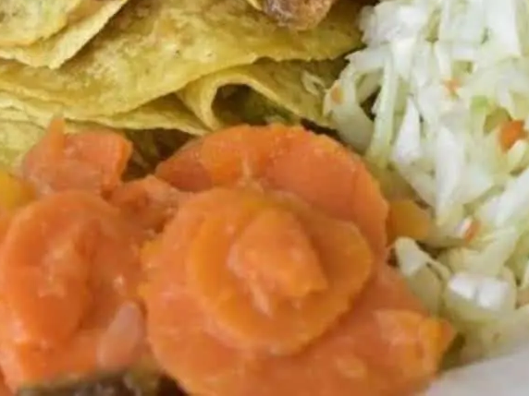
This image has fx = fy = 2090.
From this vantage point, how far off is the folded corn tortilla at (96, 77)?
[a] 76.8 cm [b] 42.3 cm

[b]

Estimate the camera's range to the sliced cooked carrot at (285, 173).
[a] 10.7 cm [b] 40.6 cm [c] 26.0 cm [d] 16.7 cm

[b]

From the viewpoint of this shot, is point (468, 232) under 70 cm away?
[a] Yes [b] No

[a]

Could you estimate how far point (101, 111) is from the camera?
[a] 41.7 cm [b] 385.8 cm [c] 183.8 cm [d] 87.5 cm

[a]

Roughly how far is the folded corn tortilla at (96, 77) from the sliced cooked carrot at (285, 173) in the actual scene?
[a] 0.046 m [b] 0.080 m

[a]

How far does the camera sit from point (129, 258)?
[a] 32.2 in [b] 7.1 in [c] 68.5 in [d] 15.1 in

[d]

